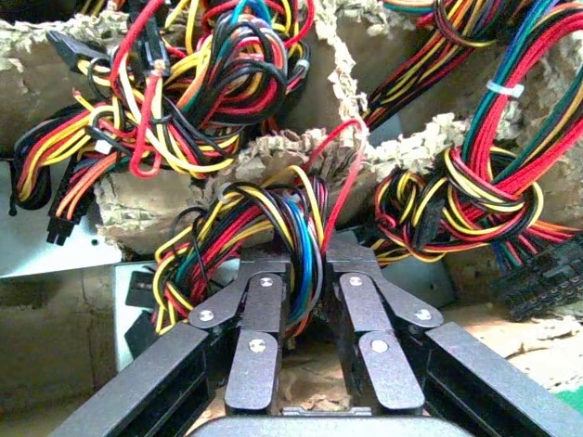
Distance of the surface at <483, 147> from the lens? approx. 16.3 centimeters
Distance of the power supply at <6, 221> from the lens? approx. 19.7 centimeters
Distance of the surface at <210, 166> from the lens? approx. 14.6 centimeters
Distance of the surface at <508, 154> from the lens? approx. 17.0 centimeters
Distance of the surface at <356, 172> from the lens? approx. 14.7 centimeters
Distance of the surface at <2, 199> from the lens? approx. 19.8 centimeters
